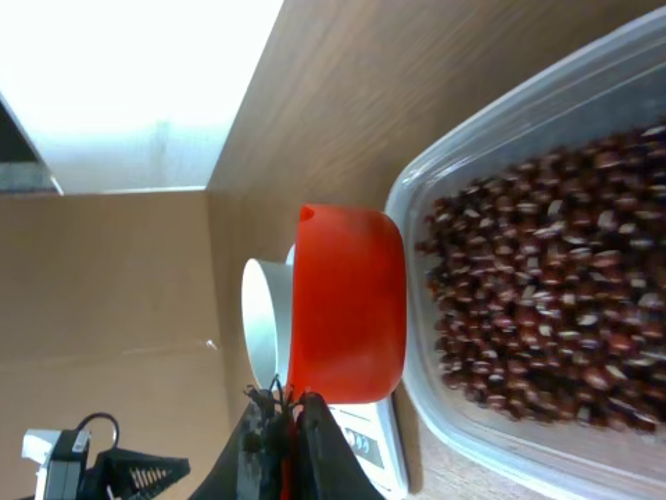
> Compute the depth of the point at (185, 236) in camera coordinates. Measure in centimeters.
about 118.1 centimetres
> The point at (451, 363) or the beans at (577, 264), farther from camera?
the point at (451, 363)
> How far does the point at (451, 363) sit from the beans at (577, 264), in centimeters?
about 6.5 centimetres
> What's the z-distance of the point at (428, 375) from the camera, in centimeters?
about 19.9 centimetres
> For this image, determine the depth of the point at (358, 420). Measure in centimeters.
about 37.4 centimetres
